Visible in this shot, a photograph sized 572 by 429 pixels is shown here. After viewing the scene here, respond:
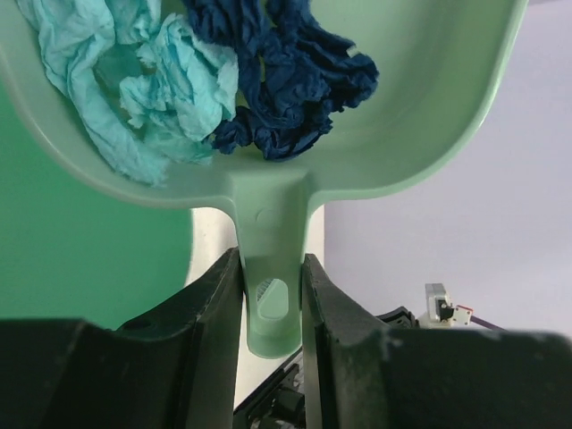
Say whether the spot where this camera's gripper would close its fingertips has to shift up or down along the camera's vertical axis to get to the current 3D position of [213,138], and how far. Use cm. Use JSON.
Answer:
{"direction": "up", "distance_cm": 4.5}

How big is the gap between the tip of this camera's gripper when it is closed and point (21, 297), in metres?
0.298

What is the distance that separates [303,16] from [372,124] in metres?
0.050

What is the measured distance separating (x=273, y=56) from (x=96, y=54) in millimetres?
54

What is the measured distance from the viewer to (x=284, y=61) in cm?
10.9

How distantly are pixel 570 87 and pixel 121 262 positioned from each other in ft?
2.653

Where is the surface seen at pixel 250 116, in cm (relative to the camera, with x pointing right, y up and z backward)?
(-1.1, 3.5, -12.1)

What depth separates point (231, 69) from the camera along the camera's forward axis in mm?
113

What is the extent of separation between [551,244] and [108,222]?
0.793 meters

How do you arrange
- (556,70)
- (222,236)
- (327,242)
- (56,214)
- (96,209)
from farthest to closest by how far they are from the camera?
1. (327,242)
2. (556,70)
3. (222,236)
4. (96,209)
5. (56,214)

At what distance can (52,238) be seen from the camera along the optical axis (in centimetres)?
34.0

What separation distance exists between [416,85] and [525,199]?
2.376ft

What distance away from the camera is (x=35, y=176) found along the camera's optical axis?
0.322 metres

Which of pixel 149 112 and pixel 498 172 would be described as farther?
pixel 498 172

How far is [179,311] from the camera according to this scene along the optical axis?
0.274ft

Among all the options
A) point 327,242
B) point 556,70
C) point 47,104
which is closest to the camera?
point 47,104

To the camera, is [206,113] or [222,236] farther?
[222,236]

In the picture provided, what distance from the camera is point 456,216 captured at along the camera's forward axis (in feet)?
2.541

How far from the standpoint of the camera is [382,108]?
13.4cm

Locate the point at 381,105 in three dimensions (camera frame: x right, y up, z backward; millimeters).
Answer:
(37, 43, -133)

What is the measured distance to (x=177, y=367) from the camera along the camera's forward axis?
58 mm

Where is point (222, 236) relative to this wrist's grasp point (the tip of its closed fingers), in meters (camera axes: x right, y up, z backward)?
(-0.093, -0.011, -0.413)

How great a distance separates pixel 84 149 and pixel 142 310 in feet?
1.214

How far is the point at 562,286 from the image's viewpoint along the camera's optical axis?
695 mm

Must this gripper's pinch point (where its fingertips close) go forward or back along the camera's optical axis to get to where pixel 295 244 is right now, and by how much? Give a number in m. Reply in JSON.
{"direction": "back", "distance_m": 0.020}

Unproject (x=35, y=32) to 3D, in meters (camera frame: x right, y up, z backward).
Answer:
(-0.075, 0.056, -0.105)

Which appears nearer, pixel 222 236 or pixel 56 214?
pixel 56 214
